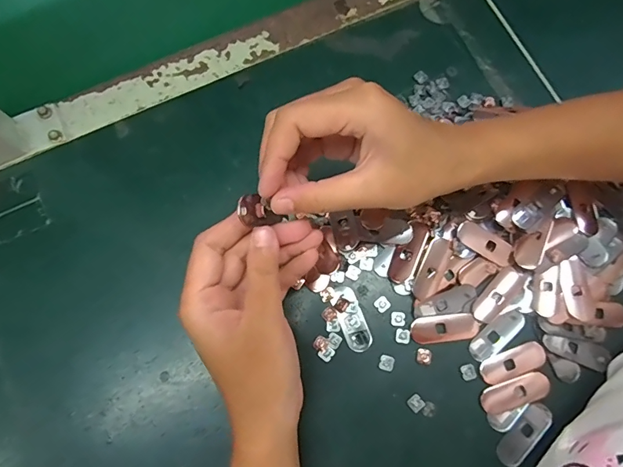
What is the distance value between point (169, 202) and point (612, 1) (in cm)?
44.9

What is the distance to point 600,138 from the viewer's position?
271 mm

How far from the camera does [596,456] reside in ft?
0.78

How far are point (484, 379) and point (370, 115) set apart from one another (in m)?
0.21

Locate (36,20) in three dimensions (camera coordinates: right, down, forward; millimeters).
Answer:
(-263, -204, 408)

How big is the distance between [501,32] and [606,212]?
18.1 cm

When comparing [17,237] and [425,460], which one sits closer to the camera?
[425,460]

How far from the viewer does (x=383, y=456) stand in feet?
0.98

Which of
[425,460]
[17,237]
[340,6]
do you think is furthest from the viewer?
[340,6]

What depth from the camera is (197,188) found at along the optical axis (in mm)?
340

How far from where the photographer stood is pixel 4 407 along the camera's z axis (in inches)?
12.02

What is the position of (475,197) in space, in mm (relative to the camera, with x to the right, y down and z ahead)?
(127, -28, 331)

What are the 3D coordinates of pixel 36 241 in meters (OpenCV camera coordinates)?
(-0.212, 0.007, 0.330)

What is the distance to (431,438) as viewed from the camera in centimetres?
30.0

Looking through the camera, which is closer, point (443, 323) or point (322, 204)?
point (322, 204)

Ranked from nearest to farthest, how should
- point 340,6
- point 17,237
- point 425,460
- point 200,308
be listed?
point 200,308 < point 425,460 < point 17,237 < point 340,6

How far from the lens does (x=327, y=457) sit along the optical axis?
11.70 inches

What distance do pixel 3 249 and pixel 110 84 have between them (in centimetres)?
16.0

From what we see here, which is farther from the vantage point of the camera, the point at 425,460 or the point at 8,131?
the point at 8,131

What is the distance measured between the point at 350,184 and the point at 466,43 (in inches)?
9.23

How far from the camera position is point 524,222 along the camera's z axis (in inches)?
12.82

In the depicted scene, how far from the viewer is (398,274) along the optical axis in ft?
1.07

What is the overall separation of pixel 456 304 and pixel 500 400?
0.07m
